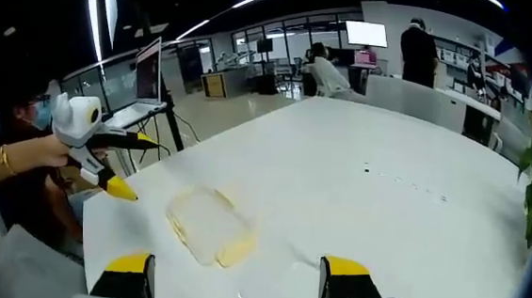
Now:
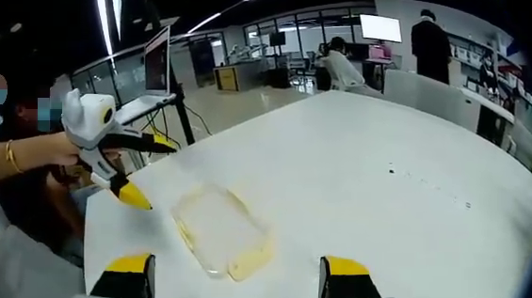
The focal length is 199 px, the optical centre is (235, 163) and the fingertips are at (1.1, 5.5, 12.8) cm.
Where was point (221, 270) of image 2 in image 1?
[211, 258]
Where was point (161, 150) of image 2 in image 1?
[145, 147]
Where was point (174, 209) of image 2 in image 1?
[167, 207]
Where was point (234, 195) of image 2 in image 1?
[222, 194]
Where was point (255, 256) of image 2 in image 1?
[241, 247]
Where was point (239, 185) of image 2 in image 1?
[226, 186]
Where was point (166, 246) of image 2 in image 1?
[160, 240]
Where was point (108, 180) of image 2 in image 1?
[96, 175]
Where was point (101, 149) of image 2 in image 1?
[89, 149]
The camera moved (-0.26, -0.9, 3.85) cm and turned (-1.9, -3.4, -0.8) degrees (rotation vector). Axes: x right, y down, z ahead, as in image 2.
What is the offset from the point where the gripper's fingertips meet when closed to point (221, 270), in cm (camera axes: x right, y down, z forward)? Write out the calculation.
Match in image 1: (211, 258)
Lens distortion: too large to triangulate
Depth ≈ 23.5 cm
Right of the camera ≈ -1.8 cm
Down from the camera ≈ 14.1 cm
Offset = (right, down, depth) − fingertips = (-1.8, 14.1, 23.5) − (1.1, 5.5, 12.8) = (-2.9, 8.6, 10.7) cm
Would the fingertips close on that exact spot? no
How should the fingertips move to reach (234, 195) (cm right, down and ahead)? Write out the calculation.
Match in image 1: (222, 194)
Lens distortion: small
Without the rotation = (222, 194) rotated by (1.9, 3.4, 0.8) degrees = (233, 187)
Shift in y = 187 − 195 = -8 px, too small to triangulate
Depth ≈ 36.8 cm
Right of the camera = (x − centre x) × depth / focal length = (234 − 235) × 36.8 / 199 = -0.2 cm
Down from the camera = (y − centre y) × depth / focal length = (195 − 163) × 36.8 / 199 = 5.9 cm
Offset = (right, down, depth) − fingertips = (-0.2, 5.9, 36.8) − (1.1, 5.5, 12.8) = (-1.3, 0.4, 24.0) cm
Would the fingertips close on that exact spot? no
